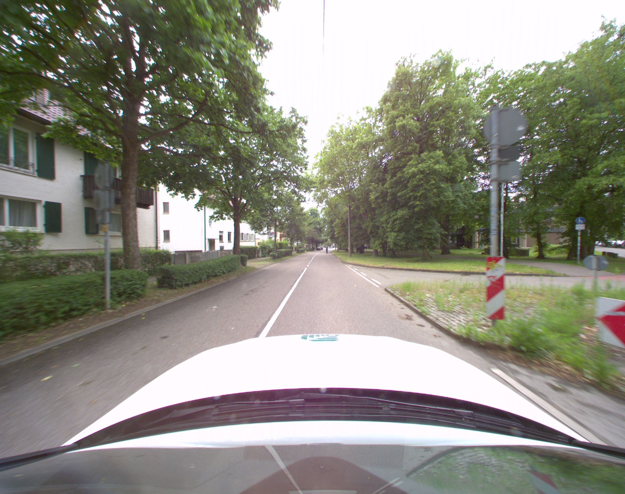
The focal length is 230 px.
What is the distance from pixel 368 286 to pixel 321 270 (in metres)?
6.86

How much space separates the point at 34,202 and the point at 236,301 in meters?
10.8

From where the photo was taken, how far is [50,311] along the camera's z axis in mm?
4208

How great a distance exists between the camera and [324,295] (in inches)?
288

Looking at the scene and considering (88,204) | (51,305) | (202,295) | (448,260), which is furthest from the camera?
(448,260)

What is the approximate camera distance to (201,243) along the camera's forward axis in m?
23.3

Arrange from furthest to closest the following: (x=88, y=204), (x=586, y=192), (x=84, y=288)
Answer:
(x=586, y=192), (x=88, y=204), (x=84, y=288)

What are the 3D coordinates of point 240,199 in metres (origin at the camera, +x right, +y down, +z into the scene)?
(-5.71, -3.39, 17.44)

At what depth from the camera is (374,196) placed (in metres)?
19.7

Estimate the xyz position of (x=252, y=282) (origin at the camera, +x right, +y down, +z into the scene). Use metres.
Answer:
(-2.84, 1.62, 10.33)

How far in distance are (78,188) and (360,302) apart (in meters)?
14.7

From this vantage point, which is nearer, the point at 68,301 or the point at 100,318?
the point at 68,301

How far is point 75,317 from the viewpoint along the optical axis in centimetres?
473

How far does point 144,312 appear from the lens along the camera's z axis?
5673 mm

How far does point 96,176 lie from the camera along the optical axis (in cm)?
549

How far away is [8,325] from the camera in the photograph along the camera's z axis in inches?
143

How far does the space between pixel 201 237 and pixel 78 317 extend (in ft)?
64.4

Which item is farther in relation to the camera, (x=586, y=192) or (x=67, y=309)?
(x=586, y=192)

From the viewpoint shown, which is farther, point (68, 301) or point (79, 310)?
point (79, 310)

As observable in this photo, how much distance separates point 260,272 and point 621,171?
2092 cm

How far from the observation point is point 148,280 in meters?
6.47

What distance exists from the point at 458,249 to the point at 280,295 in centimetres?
4181

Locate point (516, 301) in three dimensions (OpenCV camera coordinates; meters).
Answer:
(4.67, 1.29, 5.48)
